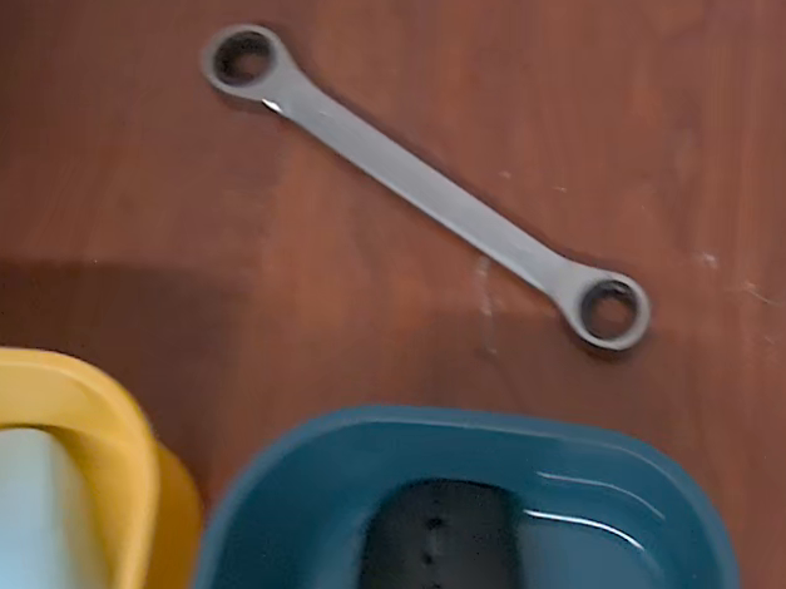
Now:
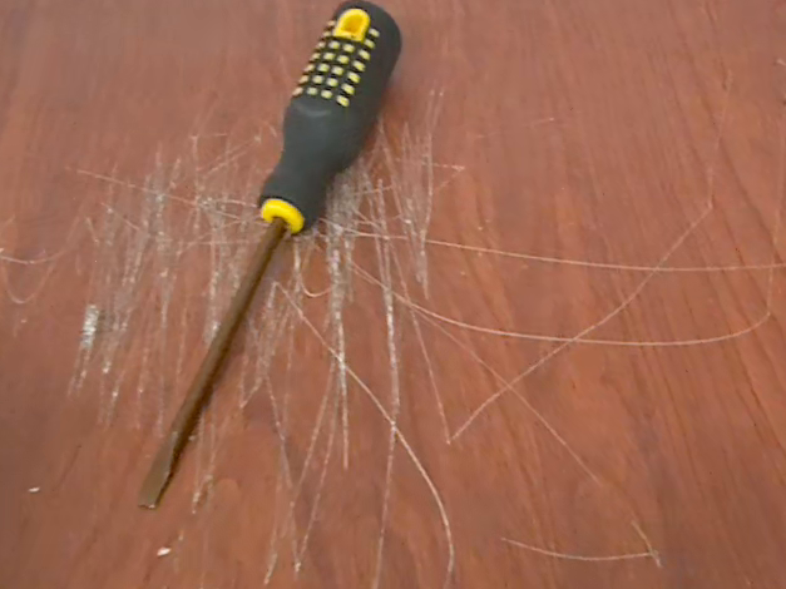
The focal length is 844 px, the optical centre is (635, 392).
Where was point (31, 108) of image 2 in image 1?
[766, 144]
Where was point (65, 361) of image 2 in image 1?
out of view
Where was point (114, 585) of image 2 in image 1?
out of view
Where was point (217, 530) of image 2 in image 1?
out of view
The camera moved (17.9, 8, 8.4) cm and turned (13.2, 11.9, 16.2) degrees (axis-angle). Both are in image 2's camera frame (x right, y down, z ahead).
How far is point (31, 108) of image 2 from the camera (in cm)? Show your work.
Same point in image 1: (766, 144)
Lens distortion: small, but non-square pixels can throw off triangulation
Estimated depth ≈ 30.4 cm
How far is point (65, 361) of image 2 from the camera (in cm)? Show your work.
Same point in image 1: out of view, so can't triangulate
Estimated depth ≈ 24.8 cm
